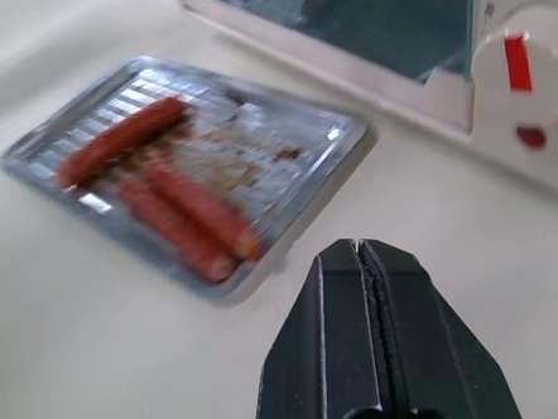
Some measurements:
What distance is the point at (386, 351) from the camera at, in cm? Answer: Around 6.4 centimeters
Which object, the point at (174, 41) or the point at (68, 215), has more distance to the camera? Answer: The point at (174, 41)
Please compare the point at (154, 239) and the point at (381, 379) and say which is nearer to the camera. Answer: The point at (381, 379)
